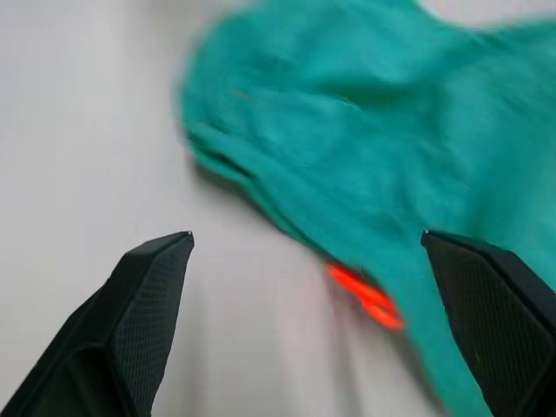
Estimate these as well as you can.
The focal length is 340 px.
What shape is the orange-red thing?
It looks narrow and elongated, with part of it hidden.

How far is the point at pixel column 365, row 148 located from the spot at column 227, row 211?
100mm

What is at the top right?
It is a piece of teal fabric.

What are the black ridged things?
They are the gripper's fingers.

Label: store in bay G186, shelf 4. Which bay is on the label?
The label says bay G186.

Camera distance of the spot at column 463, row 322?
81mm

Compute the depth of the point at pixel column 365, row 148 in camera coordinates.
219mm

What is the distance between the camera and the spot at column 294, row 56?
219mm

